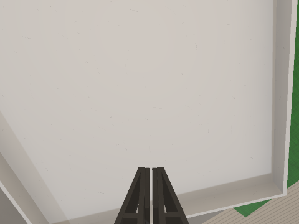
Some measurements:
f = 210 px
Prompt: The point at (120, 204) or the tray seen at (126, 100): which one is farther away from the camera? Tell me briefly.
Response: Looks like the point at (120, 204).

Prompt: What is the depth value of the point at (7, 57)? Tell me briefly.
Response: The camera is 19.4 cm from the point at (7, 57).

Prompt: whats closer to the camera the point at (33, 145) or the point at (115, 191)
Tell me briefly.
Response: Looks like the point at (33, 145).

